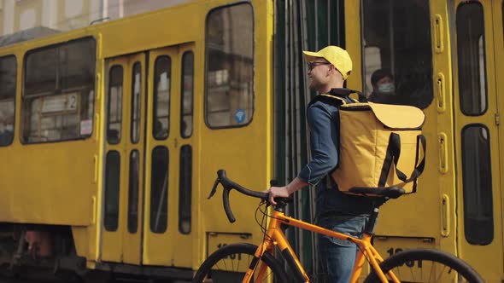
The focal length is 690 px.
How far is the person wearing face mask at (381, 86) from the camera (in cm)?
512.5
